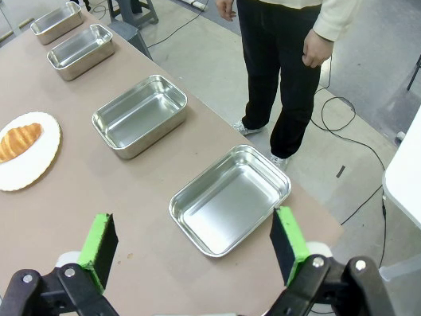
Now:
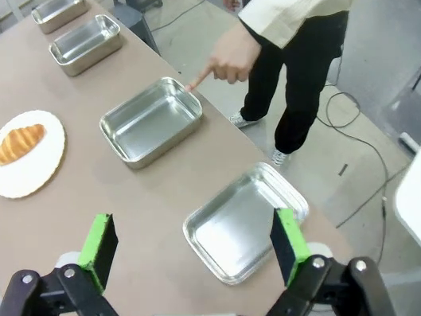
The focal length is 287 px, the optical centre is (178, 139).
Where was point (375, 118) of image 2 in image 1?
[370, 119]
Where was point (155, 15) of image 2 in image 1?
[151, 32]
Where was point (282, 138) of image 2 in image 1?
[279, 141]
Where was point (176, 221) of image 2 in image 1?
[164, 206]
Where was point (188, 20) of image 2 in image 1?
[183, 35]
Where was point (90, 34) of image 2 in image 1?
[85, 43]
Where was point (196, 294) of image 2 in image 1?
[184, 276]
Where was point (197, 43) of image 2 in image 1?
[193, 56]
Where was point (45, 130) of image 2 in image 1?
[42, 129]
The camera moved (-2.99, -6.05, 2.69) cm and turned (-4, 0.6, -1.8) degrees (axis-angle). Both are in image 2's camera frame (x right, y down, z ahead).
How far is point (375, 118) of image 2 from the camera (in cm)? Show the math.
In image 1: (370, 119)
Lens distortion: too large to triangulate
Estimated depth ≈ 150.9 cm
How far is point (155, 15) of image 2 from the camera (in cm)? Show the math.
In image 1: (151, 32)
Lens distortion: too large to triangulate
Estimated depth ≈ 228.6 cm
